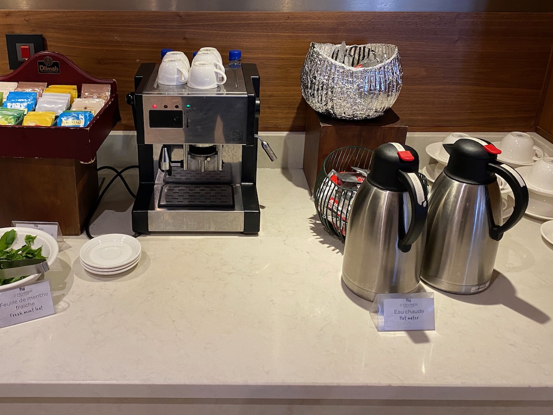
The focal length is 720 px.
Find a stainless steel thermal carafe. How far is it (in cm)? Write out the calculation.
Pixel: (386, 226)
Edges: (374, 298), (400, 144)
Size in pixels = √((400 - 374)² + (298 - 144)²) = 156 px
Actual size ≈ 28.2 cm
Distance = focal length · actual size / size in pixels = 720 · 28.2 / 156 = 130.2 cm
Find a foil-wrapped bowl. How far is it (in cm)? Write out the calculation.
Pixel: (351, 79)
Edges: (301, 81), (402, 78)
Size in pixels = √((402 - 301)² + (81 - 78)²) = 101 px
Actual size ≈ 22.5 cm
Distance = focal length · actual size / size in pixels = 720 · 22.5 / 101 = 160.4 cm
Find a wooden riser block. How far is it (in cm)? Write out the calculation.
Pixel: (345, 137)
Edges: (303, 149), (405, 123)
Size in pixels = √((405 - 303)² + (149 - 123)²) = 105 px
Actual size ≈ 23.8 cm
Distance = focal length · actual size / size in pixels = 720 · 23.8 / 105 = 163.2 cm
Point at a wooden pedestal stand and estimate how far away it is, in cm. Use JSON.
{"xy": [38, 192], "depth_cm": 152.5}
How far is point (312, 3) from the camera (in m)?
1.75
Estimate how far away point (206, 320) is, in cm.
132.0
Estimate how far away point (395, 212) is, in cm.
128.5
